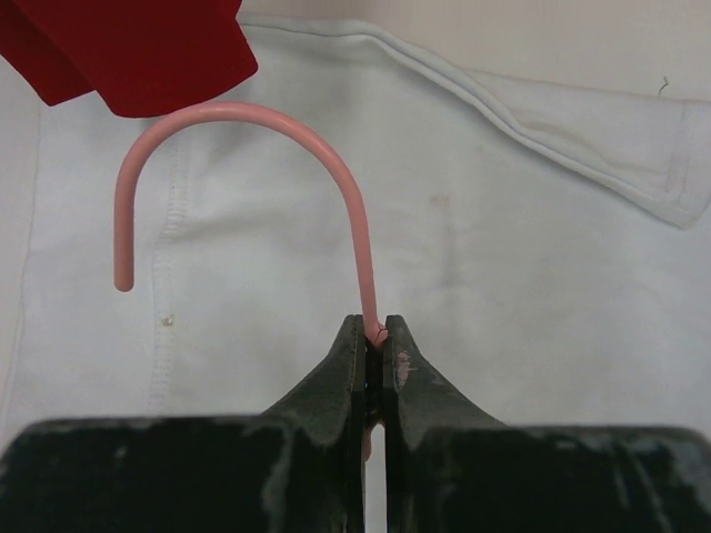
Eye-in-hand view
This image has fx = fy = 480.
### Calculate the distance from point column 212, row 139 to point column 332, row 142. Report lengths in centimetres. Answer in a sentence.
In the real scene, point column 212, row 139 and point column 332, row 142 are separated by 6.4 cm, point to point.

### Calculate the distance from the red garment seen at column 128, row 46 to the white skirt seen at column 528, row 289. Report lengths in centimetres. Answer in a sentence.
In the real scene, the red garment seen at column 128, row 46 and the white skirt seen at column 528, row 289 are separated by 18.6 cm, point to point.

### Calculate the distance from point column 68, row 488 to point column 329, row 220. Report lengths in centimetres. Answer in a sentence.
In the real scene, point column 68, row 488 and point column 329, row 220 are separated by 21.1 cm, point to point.

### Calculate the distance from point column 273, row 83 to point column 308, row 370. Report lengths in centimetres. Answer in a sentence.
In the real scene, point column 273, row 83 and point column 308, row 370 are separated by 15.7 cm, point to point.

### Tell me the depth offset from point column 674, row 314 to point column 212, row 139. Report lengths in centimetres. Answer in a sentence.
The additional distance from the camera to point column 212, row 139, beyond point column 674, row 314, is 4.4 cm.

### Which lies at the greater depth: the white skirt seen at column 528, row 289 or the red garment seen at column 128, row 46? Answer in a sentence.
From the camera's viewpoint, the farther of the white skirt seen at column 528, row 289 and the red garment seen at column 128, row 46 is the white skirt.

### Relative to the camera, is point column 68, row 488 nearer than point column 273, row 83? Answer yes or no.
yes

